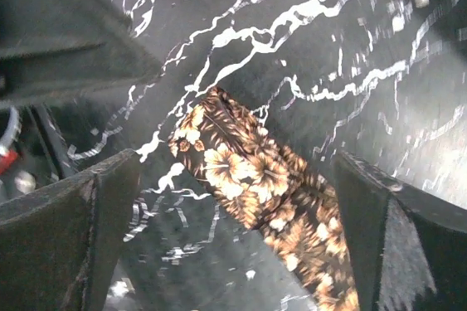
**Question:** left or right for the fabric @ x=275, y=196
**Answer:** I'm going with right.

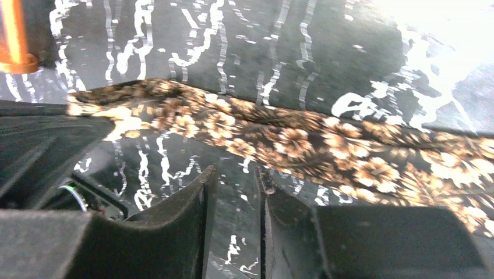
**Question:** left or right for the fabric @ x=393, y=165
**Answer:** I'm going with right.

